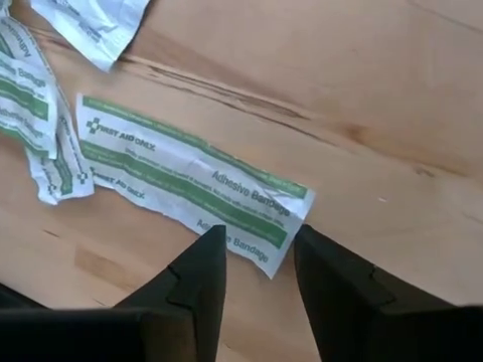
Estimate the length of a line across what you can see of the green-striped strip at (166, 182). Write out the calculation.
Actual span ≈ 8.0 cm
Edge pixels: (81, 142), (284, 238)
Apparent span = √((284 − 81)² + (238 − 142)²) = 225 px
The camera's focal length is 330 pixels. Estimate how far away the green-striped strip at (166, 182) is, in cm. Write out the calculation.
Distance from the camera = focal length × actual span / apparent span = 330 × 8.0 / 225 = 11.7 cm
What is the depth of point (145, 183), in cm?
11.5
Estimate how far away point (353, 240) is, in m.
0.10
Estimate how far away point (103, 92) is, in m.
0.11
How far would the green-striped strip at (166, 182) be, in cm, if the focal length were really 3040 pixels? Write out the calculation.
Distance from the camera = focal length × actual span / apparent span = 3040 × 8.0 / 225 = 108.1 cm
